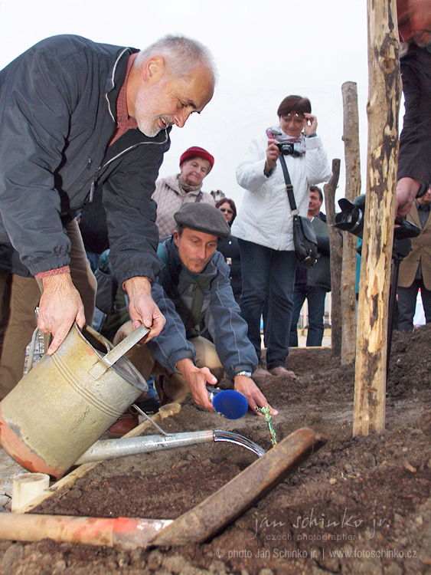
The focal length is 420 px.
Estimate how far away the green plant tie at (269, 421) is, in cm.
164.6
